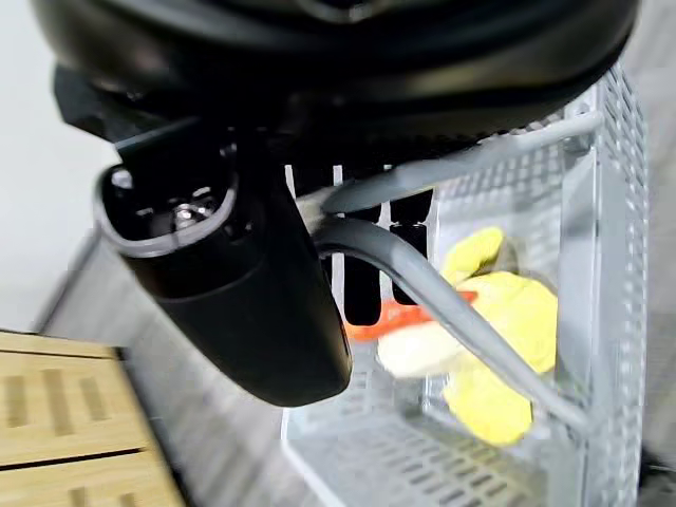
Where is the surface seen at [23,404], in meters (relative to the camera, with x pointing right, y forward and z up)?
(-0.901, 0.903, -0.402)

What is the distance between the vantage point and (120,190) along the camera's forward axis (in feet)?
0.199

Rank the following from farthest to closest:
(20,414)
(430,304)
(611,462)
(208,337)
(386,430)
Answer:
(20,414), (386,430), (611,462), (430,304), (208,337)

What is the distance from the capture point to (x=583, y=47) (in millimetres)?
48

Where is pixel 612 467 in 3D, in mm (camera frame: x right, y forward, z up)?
(163, 186, -120)

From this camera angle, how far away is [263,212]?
6.0cm

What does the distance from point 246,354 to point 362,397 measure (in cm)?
30.5

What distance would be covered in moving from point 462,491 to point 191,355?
108.8 cm

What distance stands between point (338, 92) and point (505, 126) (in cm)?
3.4

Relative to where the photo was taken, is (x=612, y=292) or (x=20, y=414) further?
(x=20, y=414)

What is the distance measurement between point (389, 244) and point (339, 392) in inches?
2.00

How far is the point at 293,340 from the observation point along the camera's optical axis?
7.8 cm

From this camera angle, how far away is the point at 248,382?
3.48 inches

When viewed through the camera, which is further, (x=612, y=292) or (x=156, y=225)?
(x=612, y=292)

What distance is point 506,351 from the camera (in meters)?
0.127

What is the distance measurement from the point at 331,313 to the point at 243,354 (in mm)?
24

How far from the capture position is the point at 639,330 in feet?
0.711

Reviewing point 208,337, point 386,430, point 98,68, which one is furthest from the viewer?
point 386,430

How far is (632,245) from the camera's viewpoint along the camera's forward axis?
0.676 ft

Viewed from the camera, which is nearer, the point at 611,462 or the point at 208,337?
the point at 208,337

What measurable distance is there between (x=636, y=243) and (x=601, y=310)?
0.078 m

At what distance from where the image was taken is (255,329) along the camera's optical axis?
0.072 meters

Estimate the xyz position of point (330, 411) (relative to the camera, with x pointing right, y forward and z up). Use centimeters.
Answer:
(-0.7, 33.0, -15.3)
